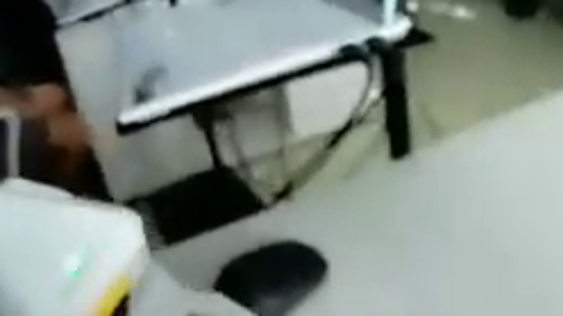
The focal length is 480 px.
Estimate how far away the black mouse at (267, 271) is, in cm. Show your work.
Physical size ≈ 5.4 cm
Opposite edges: (249, 250), (296, 303)
Size in the image = √((296 - 249)² + (303 - 250)²) = 71 px
Distance = focal length · physical size / size in the image = 480 · 5.4 / 71 = 36.5 cm
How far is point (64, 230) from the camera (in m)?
0.115
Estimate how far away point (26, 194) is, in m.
0.121
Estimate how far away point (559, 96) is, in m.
0.573
